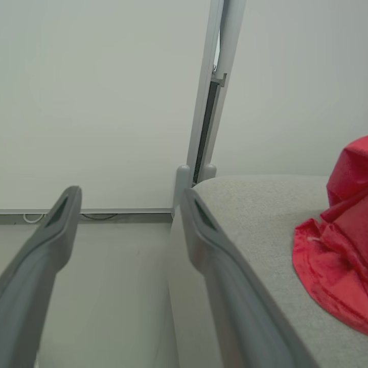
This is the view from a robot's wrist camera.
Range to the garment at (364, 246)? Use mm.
281 mm

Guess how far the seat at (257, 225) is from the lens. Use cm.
37.4 cm

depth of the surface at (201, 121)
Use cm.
70.6 cm

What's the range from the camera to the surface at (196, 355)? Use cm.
33.2 cm

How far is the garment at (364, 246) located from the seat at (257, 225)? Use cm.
12.2 cm

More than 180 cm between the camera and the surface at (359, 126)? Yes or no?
No

